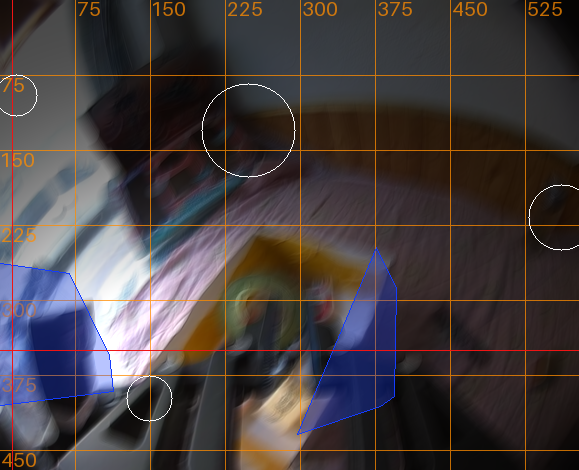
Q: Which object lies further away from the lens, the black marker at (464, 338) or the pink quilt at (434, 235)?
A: pink quilt
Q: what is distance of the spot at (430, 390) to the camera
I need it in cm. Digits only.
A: 5.0
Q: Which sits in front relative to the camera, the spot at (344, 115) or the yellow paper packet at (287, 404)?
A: yellow paper packet at (287, 404)
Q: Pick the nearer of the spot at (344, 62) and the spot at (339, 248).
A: spot at (339, 248)
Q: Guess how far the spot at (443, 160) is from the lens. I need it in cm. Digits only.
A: 44.1
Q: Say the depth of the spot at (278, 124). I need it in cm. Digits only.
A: 66.7
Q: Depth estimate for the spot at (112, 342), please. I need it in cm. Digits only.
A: 40.3
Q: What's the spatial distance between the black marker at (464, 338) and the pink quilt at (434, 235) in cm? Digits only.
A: 23.9
